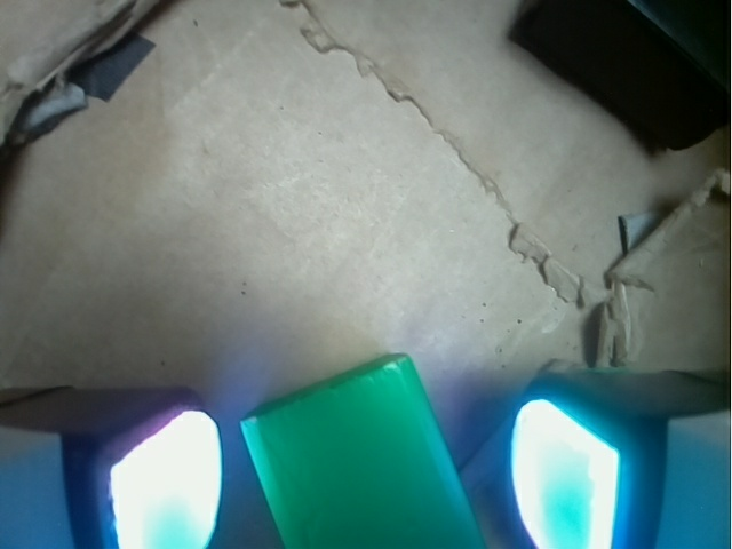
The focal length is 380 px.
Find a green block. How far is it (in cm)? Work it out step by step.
Position in the image: (349, 452)
Edge pixels: (274, 515), (445, 447)
Size in the image = sqrt((445 - 274)**2 + (515 - 447)**2) = 184 px
Actual size ~ 2.9 cm
Depth = focal length * actual size / size in the image = 380 * 2.9 / 184 = 6.0 cm
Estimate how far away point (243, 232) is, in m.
0.069
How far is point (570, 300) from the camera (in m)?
0.081
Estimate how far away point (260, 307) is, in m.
0.069
